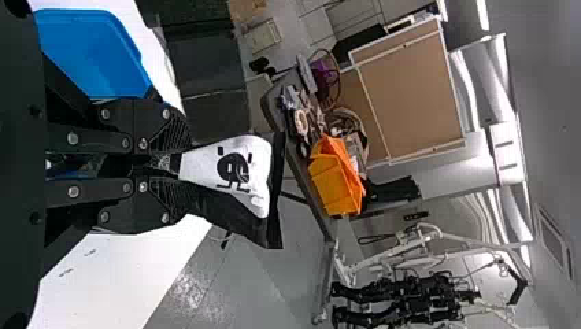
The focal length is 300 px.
the camera and pixel (388, 162) less than 2 metres apart? Write 1 for yes and 0 for no.
0
the camera and pixel (447, 291) less than 4 metres apart? Write 1 for yes and 0 for no.
1
the camera and pixel (455, 294) less than 1.9 metres apart? Write 1 for yes and 0 for no.
0
the camera and pixel (555, 137) less than 7 metres apart? Write 1 for yes and 0 for no.
1
the camera and pixel (454, 103) less than 8 metres apart? Write 1 for yes and 0 for no.
1
the camera and pixel (458, 232) less than 7 metres apart? Write 1 for yes and 0 for no.
1
Pixel (362, 119) — depth?
Its depth is about 3.51 metres.
need distance pixel (455, 294) to pixel (388, 162)
Around 1.62 metres, point to point.
